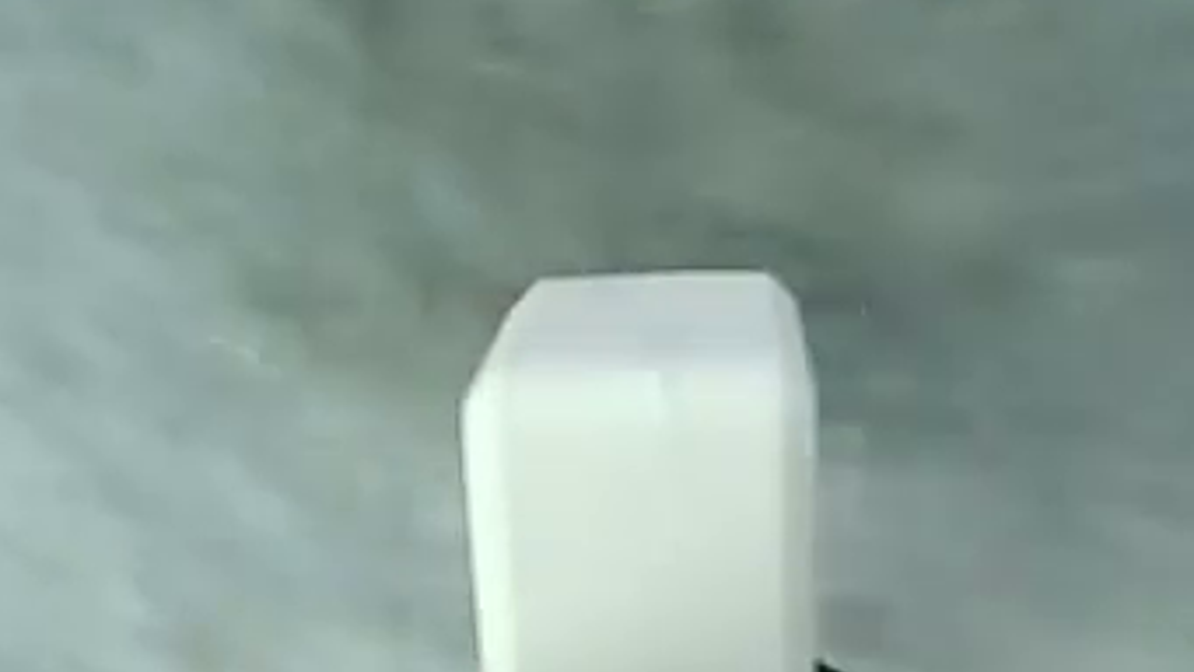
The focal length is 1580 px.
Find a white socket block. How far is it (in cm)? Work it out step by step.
Position in the image: (646, 411)
Opposite edges: (481, 671), (814, 671)
Size in pixels = 814 − 481 = 333 px
Actual size ≈ 2.3 cm
Distance from the camera = focal length × actual size ÷ size in pixels = 1580 × 2.3 ÷ 333 = 10.9 cm
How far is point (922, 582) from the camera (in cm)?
15.2
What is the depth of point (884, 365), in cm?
14.7
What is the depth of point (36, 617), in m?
0.167
